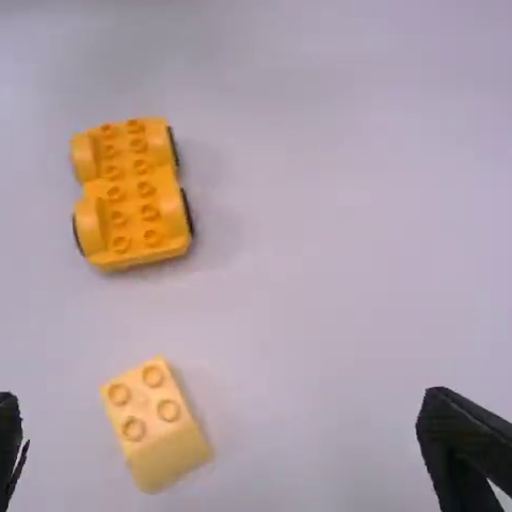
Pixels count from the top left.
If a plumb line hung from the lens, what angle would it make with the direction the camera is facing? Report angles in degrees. 28°
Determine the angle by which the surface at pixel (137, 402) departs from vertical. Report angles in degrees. 85°
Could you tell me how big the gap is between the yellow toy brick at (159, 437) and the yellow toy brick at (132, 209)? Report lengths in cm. 5.3 centimeters
